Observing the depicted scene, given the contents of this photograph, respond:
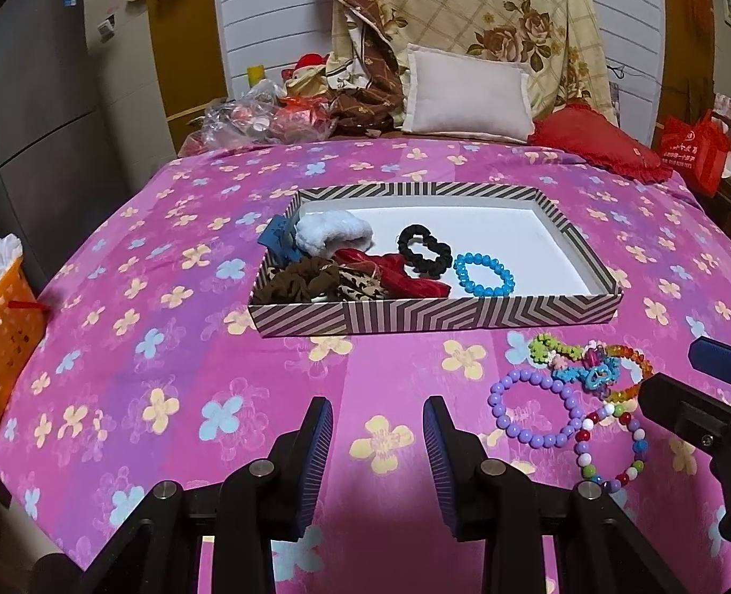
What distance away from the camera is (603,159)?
0.603 m

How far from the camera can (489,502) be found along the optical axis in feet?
0.210

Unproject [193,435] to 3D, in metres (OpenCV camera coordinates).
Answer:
(-0.131, 0.101, 0.206)

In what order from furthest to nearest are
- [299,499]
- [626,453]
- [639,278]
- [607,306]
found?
[639,278] → [607,306] → [626,453] → [299,499]

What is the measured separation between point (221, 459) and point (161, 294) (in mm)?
238

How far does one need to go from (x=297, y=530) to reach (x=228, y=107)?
1076 millimetres

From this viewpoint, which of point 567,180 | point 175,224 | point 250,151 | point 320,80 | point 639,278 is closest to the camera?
point 639,278

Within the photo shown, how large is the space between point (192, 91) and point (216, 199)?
38.00 inches

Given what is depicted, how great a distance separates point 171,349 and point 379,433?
0.211m

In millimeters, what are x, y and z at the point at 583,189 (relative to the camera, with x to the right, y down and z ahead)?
(404, -212, 495)

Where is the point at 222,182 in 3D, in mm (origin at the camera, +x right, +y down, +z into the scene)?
(-292, -237, 596)

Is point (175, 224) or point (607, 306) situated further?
point (175, 224)

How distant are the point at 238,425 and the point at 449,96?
3.279ft

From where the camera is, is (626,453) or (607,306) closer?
(626,453)

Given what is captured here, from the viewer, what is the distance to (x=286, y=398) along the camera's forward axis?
228 mm

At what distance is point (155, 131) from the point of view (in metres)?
1.166

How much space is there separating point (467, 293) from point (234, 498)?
0.879 feet

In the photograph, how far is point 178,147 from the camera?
1204 mm

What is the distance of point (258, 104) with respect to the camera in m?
0.866

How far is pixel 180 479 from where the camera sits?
179 mm

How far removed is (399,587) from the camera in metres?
0.126

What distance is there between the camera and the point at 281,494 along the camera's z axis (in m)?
0.068

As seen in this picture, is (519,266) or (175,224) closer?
(519,266)
